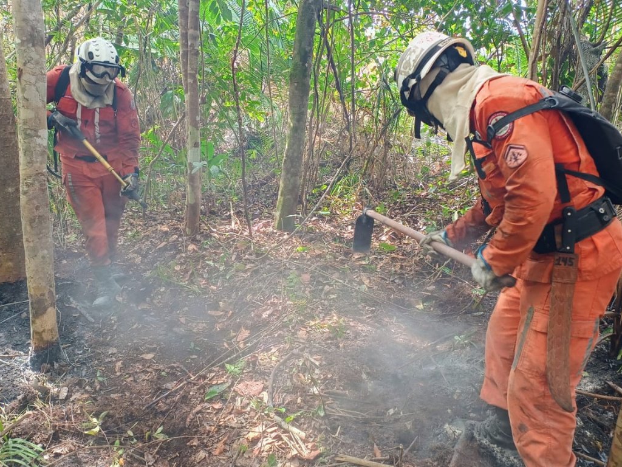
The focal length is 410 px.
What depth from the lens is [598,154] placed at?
75.0 inches

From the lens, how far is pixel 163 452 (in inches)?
96.0

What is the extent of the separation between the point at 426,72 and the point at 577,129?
762mm

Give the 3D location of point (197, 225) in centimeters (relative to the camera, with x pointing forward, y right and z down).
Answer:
(508, -140, -10)

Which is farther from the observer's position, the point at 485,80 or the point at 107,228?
the point at 107,228

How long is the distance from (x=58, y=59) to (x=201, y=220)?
2.90m

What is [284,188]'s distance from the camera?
506 cm

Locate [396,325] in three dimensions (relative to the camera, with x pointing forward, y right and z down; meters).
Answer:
(3.59, 0.74, 0.79)

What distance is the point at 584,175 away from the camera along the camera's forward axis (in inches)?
74.3

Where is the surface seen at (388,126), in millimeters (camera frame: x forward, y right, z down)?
(5567, 1037, -1438)

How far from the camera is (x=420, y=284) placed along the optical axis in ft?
13.7

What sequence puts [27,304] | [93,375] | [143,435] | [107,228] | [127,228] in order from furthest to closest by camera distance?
[127,228] → [107,228] → [27,304] → [93,375] → [143,435]

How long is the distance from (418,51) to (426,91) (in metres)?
0.21

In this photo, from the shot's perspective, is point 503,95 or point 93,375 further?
point 93,375

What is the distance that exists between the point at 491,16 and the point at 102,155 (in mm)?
4228

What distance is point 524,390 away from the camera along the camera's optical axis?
2022mm

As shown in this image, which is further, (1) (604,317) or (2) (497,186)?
(1) (604,317)

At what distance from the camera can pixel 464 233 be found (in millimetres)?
2682

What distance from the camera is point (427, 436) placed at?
2.50 metres

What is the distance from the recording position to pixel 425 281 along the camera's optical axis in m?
4.20

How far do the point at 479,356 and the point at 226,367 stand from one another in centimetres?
189

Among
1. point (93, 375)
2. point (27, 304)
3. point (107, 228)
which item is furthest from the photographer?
point (107, 228)

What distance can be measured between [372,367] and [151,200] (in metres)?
4.72
